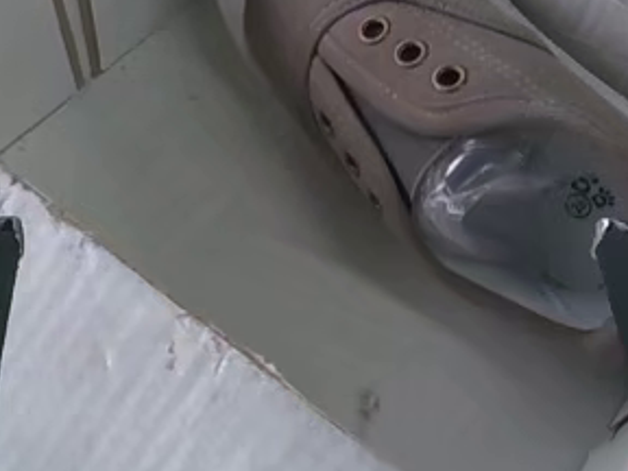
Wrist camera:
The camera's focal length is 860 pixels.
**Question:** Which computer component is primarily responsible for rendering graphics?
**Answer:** The graphics processing unit (GPU).

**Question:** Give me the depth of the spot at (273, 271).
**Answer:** around 0.254 m

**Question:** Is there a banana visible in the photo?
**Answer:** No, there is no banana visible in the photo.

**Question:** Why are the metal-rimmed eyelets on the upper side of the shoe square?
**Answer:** The eyelets are not square; they are round.

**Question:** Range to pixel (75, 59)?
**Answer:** around 0.266 m

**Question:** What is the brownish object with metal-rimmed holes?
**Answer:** A shoe.

